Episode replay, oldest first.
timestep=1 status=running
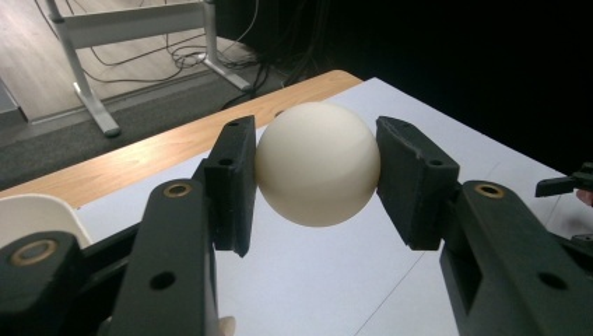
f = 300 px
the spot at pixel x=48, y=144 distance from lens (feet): 4.5
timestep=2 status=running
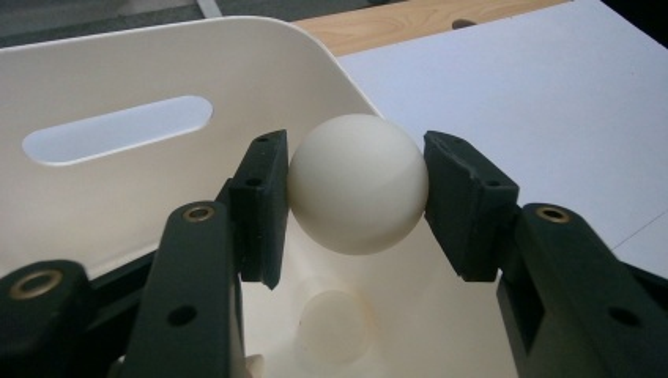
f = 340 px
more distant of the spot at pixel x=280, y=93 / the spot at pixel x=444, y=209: spot at pixel x=280, y=93
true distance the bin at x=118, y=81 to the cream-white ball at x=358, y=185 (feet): 0.4
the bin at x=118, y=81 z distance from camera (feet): 0.5
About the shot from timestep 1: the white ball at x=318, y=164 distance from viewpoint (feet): 0.3
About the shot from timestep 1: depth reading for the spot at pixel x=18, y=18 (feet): 7.5
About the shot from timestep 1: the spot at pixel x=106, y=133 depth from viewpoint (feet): 4.7
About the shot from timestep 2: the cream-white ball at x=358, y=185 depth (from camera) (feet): 0.3
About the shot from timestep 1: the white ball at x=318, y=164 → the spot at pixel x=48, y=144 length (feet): 5.6
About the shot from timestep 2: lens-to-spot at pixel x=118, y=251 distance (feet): 0.7
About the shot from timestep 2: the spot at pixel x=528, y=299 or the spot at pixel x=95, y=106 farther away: spot at pixel x=95, y=106
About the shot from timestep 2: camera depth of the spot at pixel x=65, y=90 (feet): 0.5
